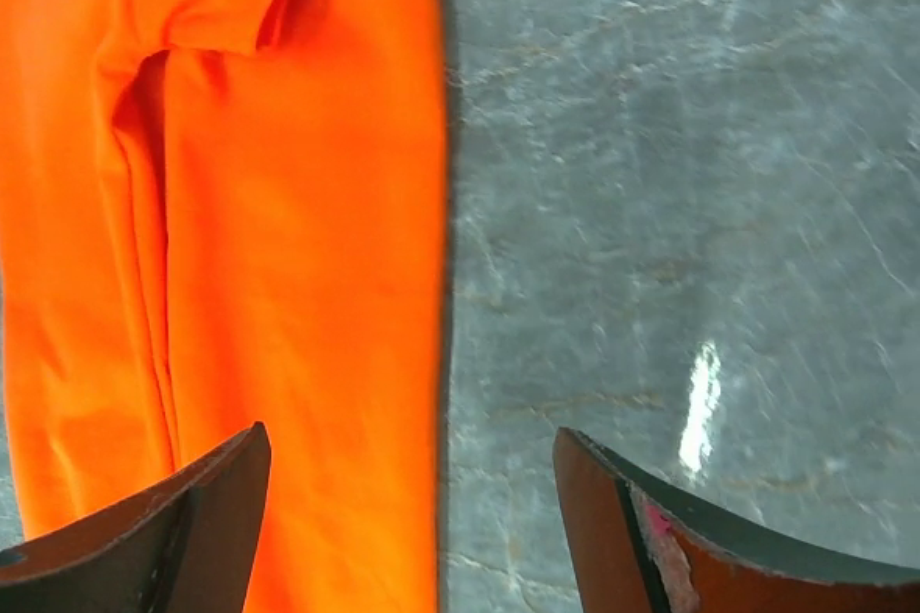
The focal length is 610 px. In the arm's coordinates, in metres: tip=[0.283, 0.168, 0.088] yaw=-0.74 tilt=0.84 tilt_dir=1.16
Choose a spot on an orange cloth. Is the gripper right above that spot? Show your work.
Orange cloth: at (214, 153)
Spot straight below the gripper: (481, 397)
Error right in the image ≈ -0.101 m
Error up in the image ≈ 0.091 m
Image right, in the arm's axes = (cos(yaw), sin(yaw)) = (cos(-0.74), sin(-0.74)) = (0.738, -0.674)
Image up, in the arm's axes = (-sin(yaw), cos(yaw)) = (0.674, 0.738)
Move = error right * image right + error up * image up = -0.101 * (0.738, -0.674) + 0.091 * (0.674, 0.738) = (-0.013, 0.135) m
Goal = tip + move = (0.283, 0.168) + (-0.013, 0.135) = (0.270, 0.303) m
Distance to move = sqrt((-0.013)^2 + 0.135^2) = 0.136 m
Lined up (within 0.02 m)? 0.136 >= 0.02, so no
